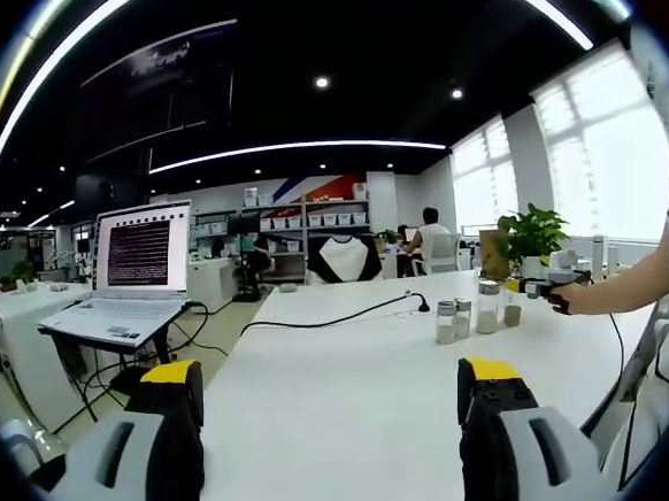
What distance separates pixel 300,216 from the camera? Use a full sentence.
Seen from the camera, pixel 300,216 lies at a depth of 207.6 in.
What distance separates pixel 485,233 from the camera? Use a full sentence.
Seen from the camera, pixel 485,233 lies at a depth of 41.3 in.
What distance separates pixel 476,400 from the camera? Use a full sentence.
Seen from the camera, pixel 476,400 lies at a depth of 2.6 in.
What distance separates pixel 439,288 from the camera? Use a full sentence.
Seen from the camera, pixel 439,288 lies at a depth of 37.9 in.
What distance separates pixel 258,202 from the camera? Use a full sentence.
Seen from the camera, pixel 258,202 lies at a depth of 205.9 in.
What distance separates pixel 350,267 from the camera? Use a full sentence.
Seen from the camera, pixel 350,267 lies at a depth of 57.7 in.
